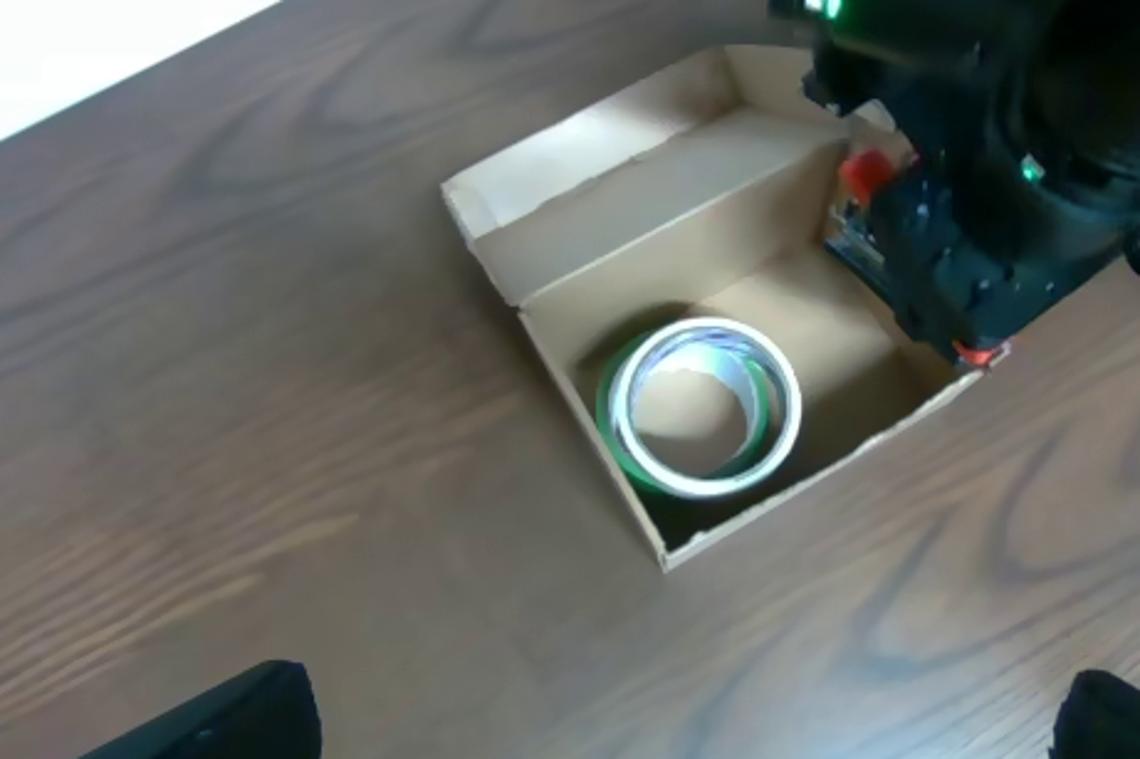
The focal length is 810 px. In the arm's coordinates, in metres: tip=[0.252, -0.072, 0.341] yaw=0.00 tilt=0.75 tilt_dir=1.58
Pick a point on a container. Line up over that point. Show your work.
Container: pixel (604, 179)
Spot straight below the gripper: (678, 679)
Error right in the picture ≈ -0.048 m
Error up in the picture ≈ 0.294 m
Picture right, in the arm's axes = (cos(yaw), sin(yaw)) = (cos(0.00), sin(0.00)) = (1.000, 0.000)
Picture up, in the arm's axes = (-sin(yaw), cos(yaw)) = (0.000, 1.000)
Move = error right * picture right + error up * picture up = -0.048 * (1.000, 0.000) + 0.294 * (0.000, 1.000) = (-0.048, 0.294) m
New position = tip + move = (0.252, -0.072) + (-0.048, 0.294) = (0.204, 0.222) m
Length of the move = sqrt((-0.048)^2 + 0.294^2) = 0.298 m
Lined up already (within 0.02 m)? 0.298 >= 0.02, so no
